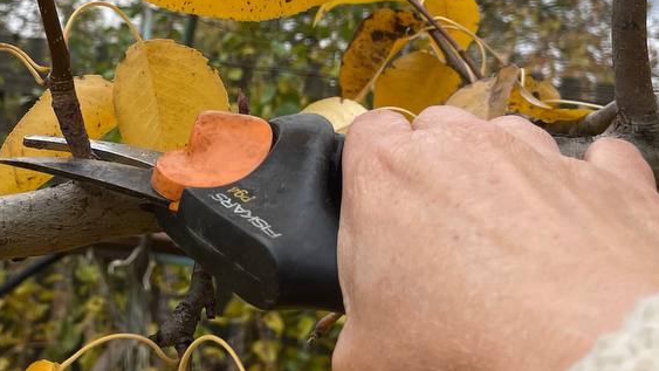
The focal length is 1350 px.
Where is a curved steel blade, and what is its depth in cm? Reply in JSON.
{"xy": [93, 173], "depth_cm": 38.4}
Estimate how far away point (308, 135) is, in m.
0.406
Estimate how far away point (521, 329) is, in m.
0.307
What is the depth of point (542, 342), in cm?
30.2
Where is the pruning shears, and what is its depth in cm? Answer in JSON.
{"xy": [234, 201], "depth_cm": 38.9}
